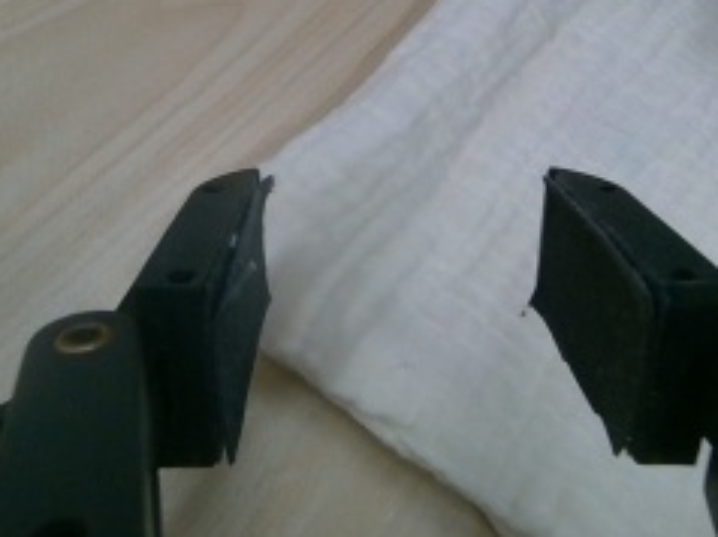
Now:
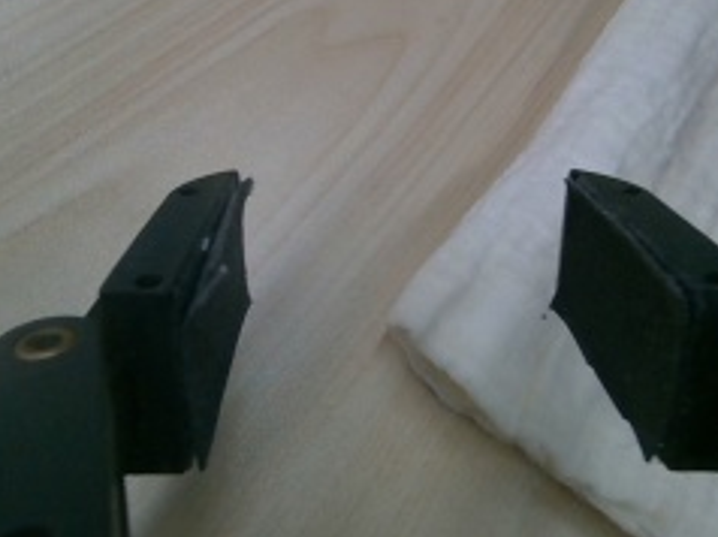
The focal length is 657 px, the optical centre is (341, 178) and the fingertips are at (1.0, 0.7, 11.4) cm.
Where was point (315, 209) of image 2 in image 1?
[127, 158]
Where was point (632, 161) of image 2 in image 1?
[432, 116]
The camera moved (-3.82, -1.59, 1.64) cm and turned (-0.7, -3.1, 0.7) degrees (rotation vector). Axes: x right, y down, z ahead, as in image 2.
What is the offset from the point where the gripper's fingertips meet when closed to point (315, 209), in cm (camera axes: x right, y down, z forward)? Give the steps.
Match in image 1: (127, 158)
Lens distortion: small
With the camera's turn undone = (127, 158) rotated by (0.7, 3.1, -0.7) degrees = (165, 153)
Parallax in x = 165 − 315 = -150 px
Pixels from centre = 165 − 341 = -176 px
Depth = (focal length × move right − pixels from centre × move ahead) ÷ parallax = (657 × (-3.82) − (-176) × 1.64) ÷ (-150) = (-2509.74 − (-288.64)) ÷ (-150) = -2221.1 ÷ (-150) = 14.8 cm
Right of the camera = (x − centre x) × depth ÷ focal length = (315 − 341) × 14.8 ÷ 657 = -0.6 cm
Down from the camera = (y − centre y) × depth ÷ focal length = (209 − 178) × 14.8 ÷ 657 = 0.7 cm
Offset = (right, down, depth) − fingertips = (-0.6, 0.7, 14.8) − (1.0, 0.7, 11.4) = (-1.6, 0.0, 3.4) cm
Between the fingers? no
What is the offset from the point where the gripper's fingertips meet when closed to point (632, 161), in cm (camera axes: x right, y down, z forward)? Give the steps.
Match in image 1: (432, 116)
Lens distortion: small
With the camera's turn undone = (432, 116) rotated by (0.7, 3.1, -0.7) degrees = (468, 106)
Parallax in x = 468 − 632 = -164 px
Pixels from centre = 468 − 341 = 127 px
Depth = (focal length × move right − pixels from centre × move ahead) ÷ parallax = (657 × (-3.82) − 127 × 1.64) ÷ (-164) = (-2509.74 − 208.28) ÷ (-164) = -2718.02 ÷ (-164) = 16.6 cm
Right of the camera = (x − centre x) × depth ÷ focal length = (632 − 341) × 16.6 ÷ 657 = 7.4 cm
Down from the camera = (y − centre y) × depth ÷ focal length = (161 − 178) × 16.6 ÷ 657 = -0.4 cm
Offset = (right, down, depth) − fingertips = (7.4, -0.4, 16.6) − (1.0, 0.7, 11.4) = (6.4, -1.1, 5.2) cm
Between the fingers? no
